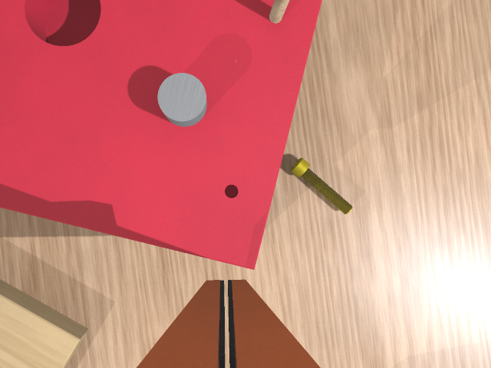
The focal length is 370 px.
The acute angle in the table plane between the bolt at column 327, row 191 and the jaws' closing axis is 42 degrees.
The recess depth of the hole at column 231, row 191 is 0.6 cm.
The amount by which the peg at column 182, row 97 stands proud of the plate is 1.1 cm.
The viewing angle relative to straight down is 5 degrees.
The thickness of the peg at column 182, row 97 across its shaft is 1.4 cm.
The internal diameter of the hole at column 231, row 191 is 0.4 cm.
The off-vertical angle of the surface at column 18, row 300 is 2 degrees.
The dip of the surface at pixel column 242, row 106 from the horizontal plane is 0 degrees.
